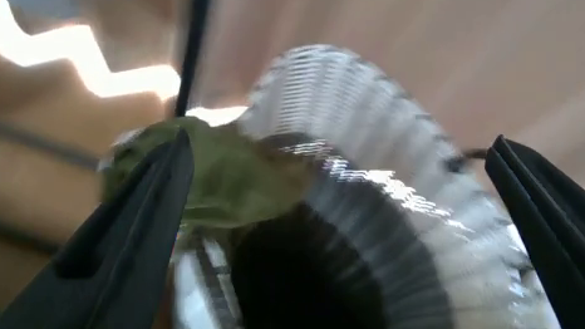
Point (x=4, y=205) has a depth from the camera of 65.1cm.
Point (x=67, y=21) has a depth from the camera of 73.9cm.
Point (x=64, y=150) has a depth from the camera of 71.3cm.
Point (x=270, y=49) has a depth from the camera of 69.9cm.
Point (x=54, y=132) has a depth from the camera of 71.7cm.
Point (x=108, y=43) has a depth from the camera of 76.8cm.
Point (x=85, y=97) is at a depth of 75.7cm.
